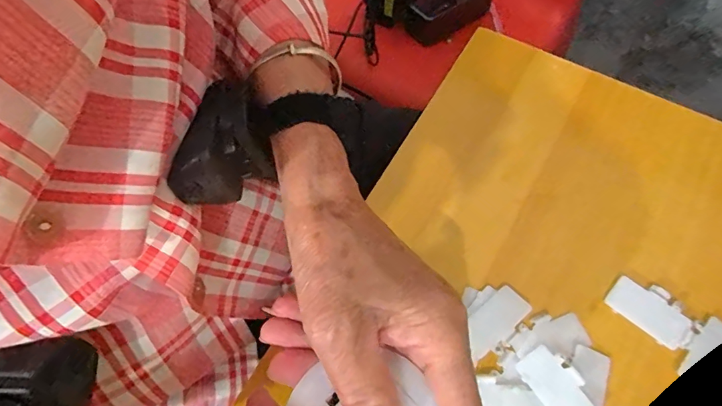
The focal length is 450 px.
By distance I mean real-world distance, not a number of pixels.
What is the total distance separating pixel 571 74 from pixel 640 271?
0.168 meters

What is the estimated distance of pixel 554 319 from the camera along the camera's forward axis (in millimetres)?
290

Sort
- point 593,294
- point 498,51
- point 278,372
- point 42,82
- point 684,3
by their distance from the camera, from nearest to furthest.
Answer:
point 42,82
point 278,372
point 593,294
point 498,51
point 684,3

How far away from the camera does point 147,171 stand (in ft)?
0.611

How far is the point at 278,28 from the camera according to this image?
9.50 inches

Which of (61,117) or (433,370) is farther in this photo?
(433,370)

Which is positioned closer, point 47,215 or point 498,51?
point 47,215

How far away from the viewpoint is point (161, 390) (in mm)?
268

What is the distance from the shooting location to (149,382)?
0.257m

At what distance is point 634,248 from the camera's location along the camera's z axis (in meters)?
0.310

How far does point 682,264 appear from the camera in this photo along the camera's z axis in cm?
30.3

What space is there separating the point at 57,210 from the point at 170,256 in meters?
0.056

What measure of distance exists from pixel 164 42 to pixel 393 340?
0.517ft

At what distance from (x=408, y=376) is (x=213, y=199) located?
0.123 meters

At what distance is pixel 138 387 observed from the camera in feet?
0.831

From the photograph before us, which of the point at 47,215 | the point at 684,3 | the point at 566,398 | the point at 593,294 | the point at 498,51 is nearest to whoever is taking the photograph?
the point at 47,215

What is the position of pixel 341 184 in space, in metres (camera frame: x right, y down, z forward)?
(-0.009, -0.008, 0.202)

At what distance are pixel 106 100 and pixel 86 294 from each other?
0.085 m

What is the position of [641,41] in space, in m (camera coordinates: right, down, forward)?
(0.504, -0.291, 0.814)

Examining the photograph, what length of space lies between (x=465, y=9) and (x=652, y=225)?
0.441 metres

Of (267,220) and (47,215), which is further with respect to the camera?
(267,220)

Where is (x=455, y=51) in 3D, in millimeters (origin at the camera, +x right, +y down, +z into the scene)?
(136, -217, 649)

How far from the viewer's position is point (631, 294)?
0.961 ft
